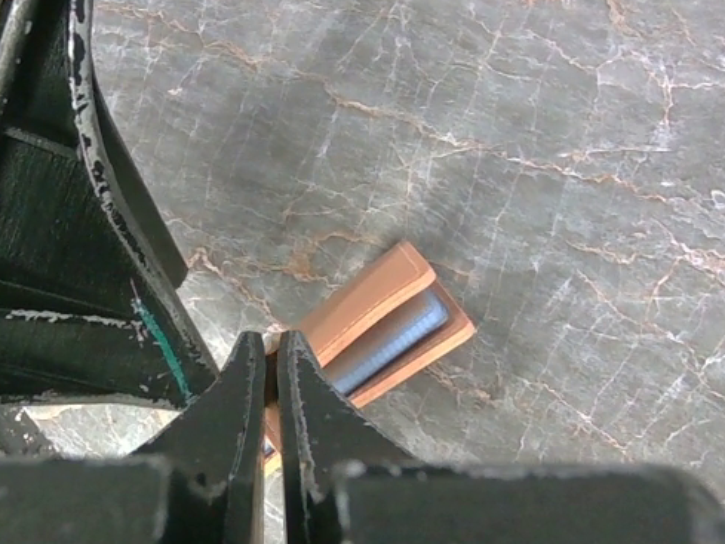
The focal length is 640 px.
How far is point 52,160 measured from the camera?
0.421ft

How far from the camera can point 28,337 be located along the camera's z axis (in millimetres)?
143

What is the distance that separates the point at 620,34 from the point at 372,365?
0.538 feet

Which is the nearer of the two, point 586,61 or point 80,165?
point 80,165

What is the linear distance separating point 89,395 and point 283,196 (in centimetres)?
13.7

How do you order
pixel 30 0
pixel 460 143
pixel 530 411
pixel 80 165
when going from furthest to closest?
pixel 460 143 → pixel 530 411 → pixel 80 165 → pixel 30 0

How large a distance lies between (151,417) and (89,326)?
0.129 meters

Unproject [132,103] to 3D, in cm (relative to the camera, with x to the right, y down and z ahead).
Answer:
(-11.0, -8.1, 29.4)

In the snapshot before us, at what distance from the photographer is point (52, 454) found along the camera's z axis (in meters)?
0.276

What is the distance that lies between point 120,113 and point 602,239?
0.714ft

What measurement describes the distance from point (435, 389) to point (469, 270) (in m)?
0.046

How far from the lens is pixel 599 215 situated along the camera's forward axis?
0.796 feet

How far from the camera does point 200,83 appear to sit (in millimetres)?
287

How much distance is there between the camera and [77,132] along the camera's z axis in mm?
126

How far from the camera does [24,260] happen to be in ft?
0.444

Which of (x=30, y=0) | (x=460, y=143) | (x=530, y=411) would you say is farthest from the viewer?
(x=460, y=143)

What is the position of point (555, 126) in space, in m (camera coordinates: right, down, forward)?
(0.071, -0.055, 0.251)

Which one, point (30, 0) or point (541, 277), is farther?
point (541, 277)

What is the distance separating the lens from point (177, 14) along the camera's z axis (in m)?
0.297

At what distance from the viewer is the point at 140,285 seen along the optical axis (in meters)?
0.150

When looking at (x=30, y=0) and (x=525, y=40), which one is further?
(x=525, y=40)

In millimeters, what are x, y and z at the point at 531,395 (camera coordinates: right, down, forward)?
(59, 44, 237)

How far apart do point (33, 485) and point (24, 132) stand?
0.367 feet
